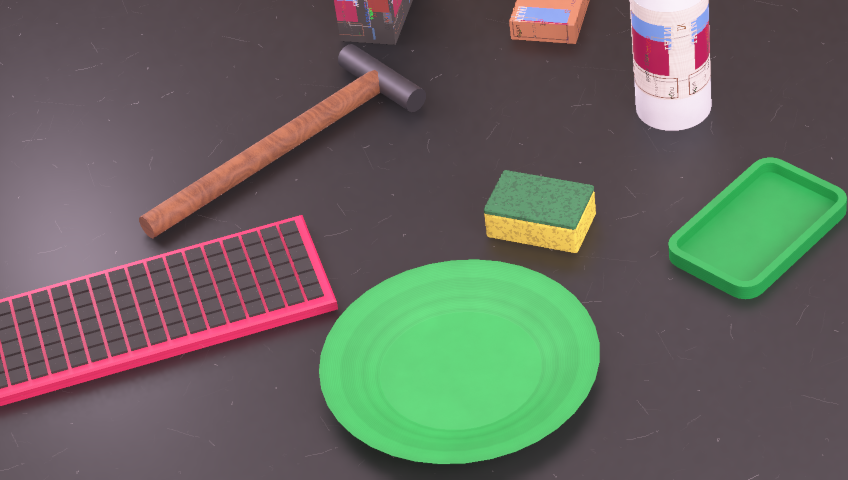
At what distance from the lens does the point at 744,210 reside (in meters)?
2.26

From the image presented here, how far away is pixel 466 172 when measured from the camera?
2.35 metres

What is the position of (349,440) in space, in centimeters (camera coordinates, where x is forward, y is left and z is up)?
(210.3, 6.6, -17.9)

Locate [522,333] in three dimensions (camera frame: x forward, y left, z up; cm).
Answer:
(217.2, -9.1, -8.6)

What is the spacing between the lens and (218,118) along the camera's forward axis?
2450 millimetres

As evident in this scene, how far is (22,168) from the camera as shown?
2.42 m

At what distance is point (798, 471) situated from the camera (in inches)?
79.63

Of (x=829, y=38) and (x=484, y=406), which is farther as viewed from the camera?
(x=829, y=38)

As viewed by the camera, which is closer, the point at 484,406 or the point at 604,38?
the point at 484,406

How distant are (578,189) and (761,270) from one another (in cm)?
19.2

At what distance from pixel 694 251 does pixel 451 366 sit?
26.4 centimetres

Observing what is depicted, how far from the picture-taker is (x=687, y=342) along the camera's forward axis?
214.7cm

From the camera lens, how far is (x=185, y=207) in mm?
2326

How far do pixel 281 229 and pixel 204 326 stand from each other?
142 millimetres

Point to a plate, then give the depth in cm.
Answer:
[459,361], 215.4 cm

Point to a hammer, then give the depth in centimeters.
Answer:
[289,136], 238.3 centimeters

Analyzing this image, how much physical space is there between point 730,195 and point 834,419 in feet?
0.96

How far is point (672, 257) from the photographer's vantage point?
2.22 metres

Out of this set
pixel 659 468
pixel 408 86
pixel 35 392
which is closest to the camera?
pixel 659 468
